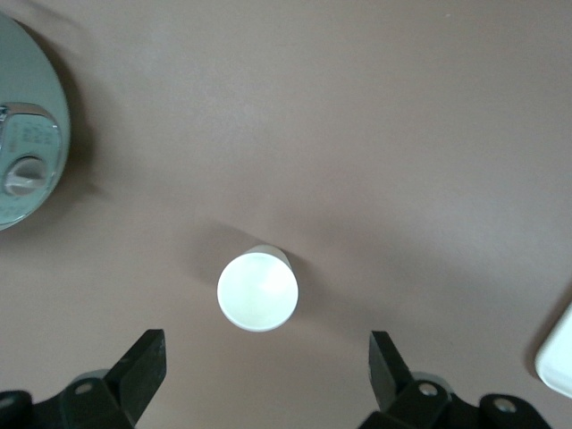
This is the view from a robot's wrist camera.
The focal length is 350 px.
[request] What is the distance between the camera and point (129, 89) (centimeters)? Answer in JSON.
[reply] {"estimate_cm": 38.4}
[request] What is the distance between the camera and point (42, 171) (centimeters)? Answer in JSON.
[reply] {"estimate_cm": 33.0}
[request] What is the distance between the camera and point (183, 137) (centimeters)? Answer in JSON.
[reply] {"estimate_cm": 39.1}
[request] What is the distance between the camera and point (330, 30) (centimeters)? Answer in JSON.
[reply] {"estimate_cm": 37.1}
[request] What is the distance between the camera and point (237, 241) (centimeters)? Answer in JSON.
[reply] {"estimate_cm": 40.9}
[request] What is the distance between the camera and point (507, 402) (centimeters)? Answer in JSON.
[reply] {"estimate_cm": 9.4}
